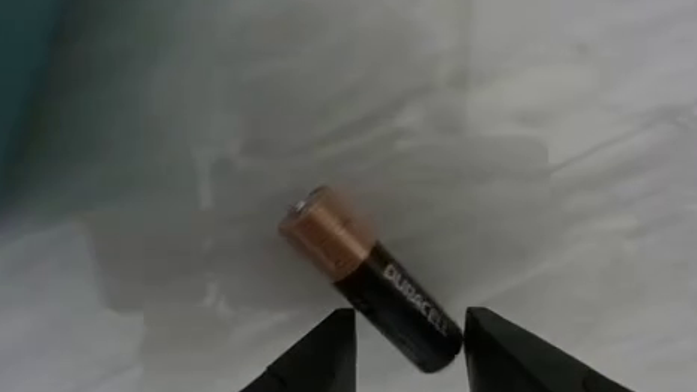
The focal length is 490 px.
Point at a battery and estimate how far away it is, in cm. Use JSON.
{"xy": [320, 226], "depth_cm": 9.2}
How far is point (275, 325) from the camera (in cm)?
11.6
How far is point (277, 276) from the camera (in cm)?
11.2
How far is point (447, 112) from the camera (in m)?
0.10
